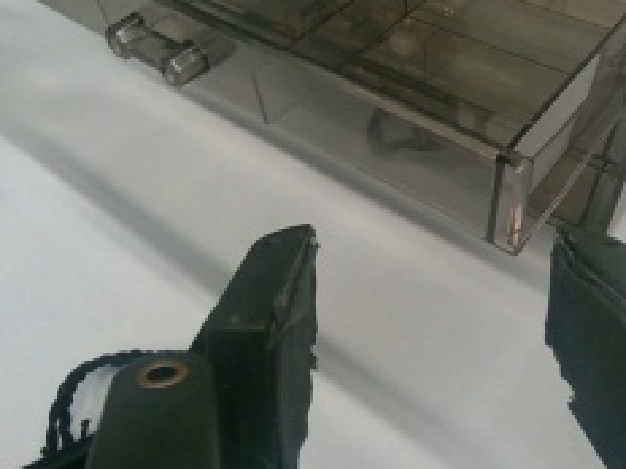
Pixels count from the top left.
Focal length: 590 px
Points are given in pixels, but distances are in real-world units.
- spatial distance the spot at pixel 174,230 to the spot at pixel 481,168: 0.154 m
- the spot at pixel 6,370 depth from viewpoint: 0.210 m
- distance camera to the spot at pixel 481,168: 0.116 m
